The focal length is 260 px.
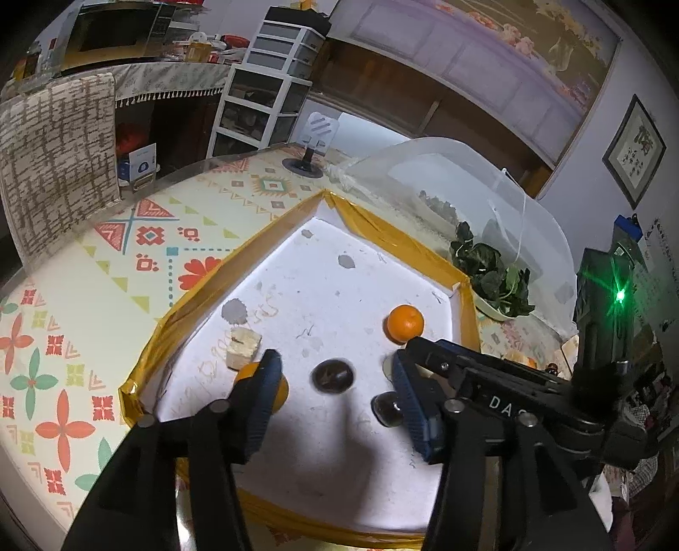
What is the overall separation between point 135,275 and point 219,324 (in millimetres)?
94

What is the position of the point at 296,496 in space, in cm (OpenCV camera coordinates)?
(-2.5, 12.8, 12.0)

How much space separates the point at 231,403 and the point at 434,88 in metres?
1.687

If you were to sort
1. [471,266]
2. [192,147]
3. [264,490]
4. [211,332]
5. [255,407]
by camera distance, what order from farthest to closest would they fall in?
1. [192,147]
2. [471,266]
3. [211,332]
4. [264,490]
5. [255,407]

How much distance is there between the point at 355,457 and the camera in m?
0.153

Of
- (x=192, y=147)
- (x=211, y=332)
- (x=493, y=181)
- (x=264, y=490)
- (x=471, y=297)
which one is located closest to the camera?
(x=264, y=490)

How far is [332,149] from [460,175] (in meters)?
0.343

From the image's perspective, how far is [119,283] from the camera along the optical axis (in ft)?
0.533

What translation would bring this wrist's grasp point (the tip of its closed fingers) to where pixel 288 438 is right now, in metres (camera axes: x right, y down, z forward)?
(-0.031, 0.064, 0.016)

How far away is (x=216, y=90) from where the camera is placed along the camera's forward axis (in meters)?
1.022

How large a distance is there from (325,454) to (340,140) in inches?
38.39

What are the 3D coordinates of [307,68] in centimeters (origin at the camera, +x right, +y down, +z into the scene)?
(-16.7, -122.7, 107.4)

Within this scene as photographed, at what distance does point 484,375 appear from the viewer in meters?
0.107

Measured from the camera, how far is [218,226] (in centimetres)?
26.1

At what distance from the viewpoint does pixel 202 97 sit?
1027 mm

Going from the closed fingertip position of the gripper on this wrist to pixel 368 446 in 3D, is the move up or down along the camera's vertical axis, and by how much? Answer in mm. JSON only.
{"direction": "down", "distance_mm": 80}

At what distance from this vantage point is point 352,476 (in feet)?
0.465

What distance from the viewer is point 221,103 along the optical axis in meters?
1.112

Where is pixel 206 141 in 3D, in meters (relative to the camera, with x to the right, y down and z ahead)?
(-0.789, -0.879, 1.243)

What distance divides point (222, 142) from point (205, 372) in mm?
1574

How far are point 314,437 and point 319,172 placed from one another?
1.523ft

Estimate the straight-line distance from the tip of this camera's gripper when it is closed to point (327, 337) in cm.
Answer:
8.8

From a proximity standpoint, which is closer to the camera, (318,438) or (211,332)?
(318,438)

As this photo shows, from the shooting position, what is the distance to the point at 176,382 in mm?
138

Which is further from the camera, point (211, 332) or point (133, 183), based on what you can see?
point (133, 183)

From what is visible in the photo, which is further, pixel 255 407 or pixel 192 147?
pixel 192 147

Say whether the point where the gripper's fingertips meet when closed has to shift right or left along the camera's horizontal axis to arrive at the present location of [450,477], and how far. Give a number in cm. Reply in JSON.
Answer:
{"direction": "right", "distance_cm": 2.6}
